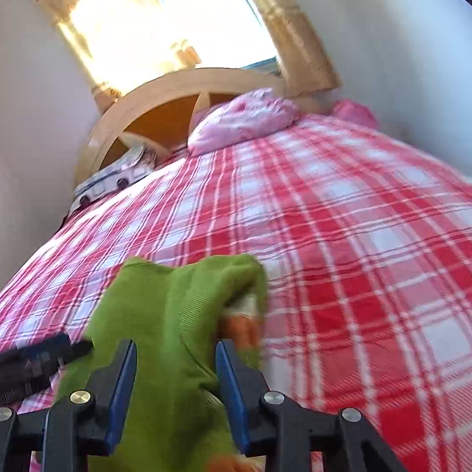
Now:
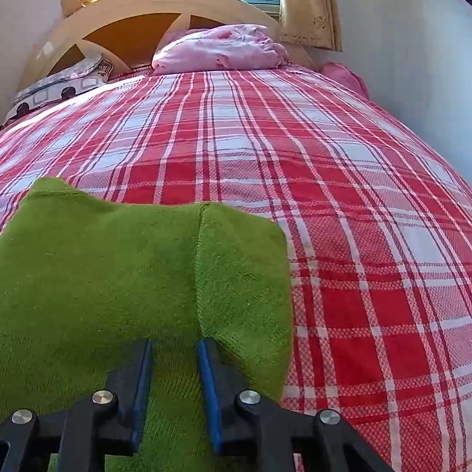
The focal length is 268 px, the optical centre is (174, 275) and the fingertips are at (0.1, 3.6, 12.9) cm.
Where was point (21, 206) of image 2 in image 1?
[118, 275]
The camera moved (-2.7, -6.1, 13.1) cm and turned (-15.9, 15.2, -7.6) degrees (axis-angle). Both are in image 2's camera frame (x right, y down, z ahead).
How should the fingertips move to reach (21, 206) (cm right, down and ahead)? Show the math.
Match in image 1: (118, 275)
Lens distortion: too large to triangulate
Depth ~ 18.9 cm
Right of the camera ~ -12.5 cm
Down from the camera ~ -5.7 cm
From the fingertips = (right, down, depth) - fingertips = (-12.5, -5.7, 18.9) - (0.1, 3.6, 12.9) = (-12.6, -9.3, 6.0) cm
If I closed now, would that point be between the fingertips? no
